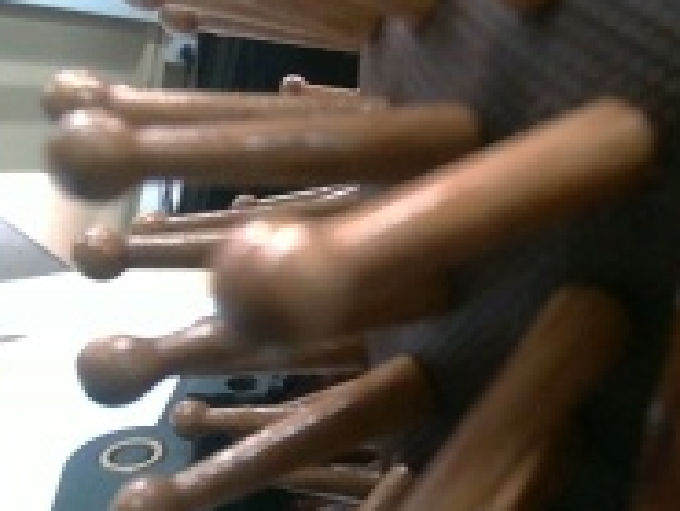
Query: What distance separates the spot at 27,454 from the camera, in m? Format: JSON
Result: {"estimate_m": 0.389}
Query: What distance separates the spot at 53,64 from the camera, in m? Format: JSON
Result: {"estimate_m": 1.690}
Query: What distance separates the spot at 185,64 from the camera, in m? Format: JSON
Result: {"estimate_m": 1.885}
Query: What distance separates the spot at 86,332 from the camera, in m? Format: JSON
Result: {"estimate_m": 0.512}
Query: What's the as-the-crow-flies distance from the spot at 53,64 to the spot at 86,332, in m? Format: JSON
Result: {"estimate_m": 1.325}
